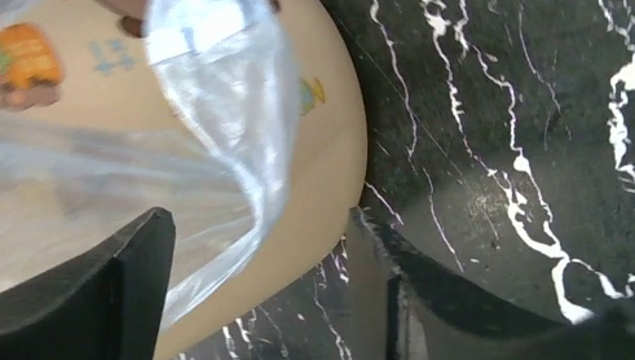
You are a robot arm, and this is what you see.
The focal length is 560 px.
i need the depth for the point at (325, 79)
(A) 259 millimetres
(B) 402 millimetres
A

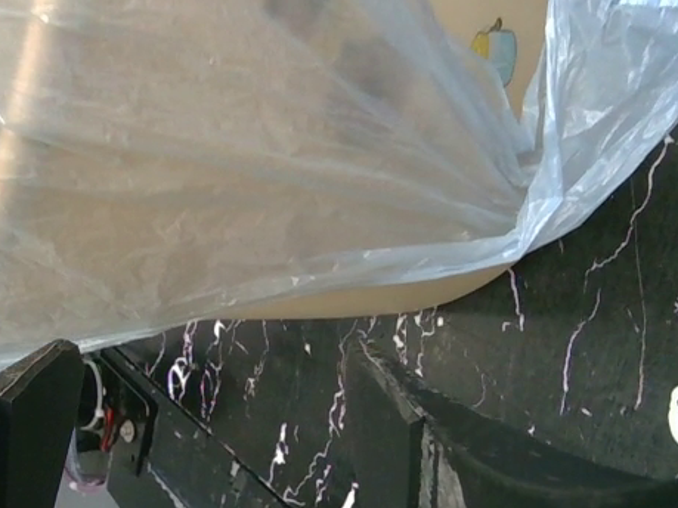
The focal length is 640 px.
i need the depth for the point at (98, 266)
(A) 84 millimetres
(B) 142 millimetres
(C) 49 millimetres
B

